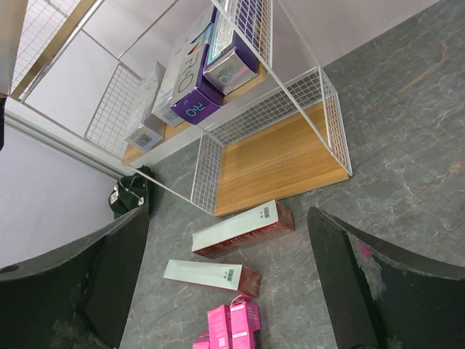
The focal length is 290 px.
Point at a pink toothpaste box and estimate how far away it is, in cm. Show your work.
Pixel: (245, 323)
Edge pixels: (231, 323), (259, 321)
Apparent span = √((259 - 231)² + (323 - 321)²) = 28 px
True span ≈ 4.4 cm
Distance from the camera = focal length · true span / apparent span = 290 · 4.4 / 28 = 45.6 cm
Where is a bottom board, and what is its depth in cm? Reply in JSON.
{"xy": [283, 160], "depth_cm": 56.0}
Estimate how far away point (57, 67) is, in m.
0.669
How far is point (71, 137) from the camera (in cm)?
87.4
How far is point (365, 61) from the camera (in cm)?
55.5
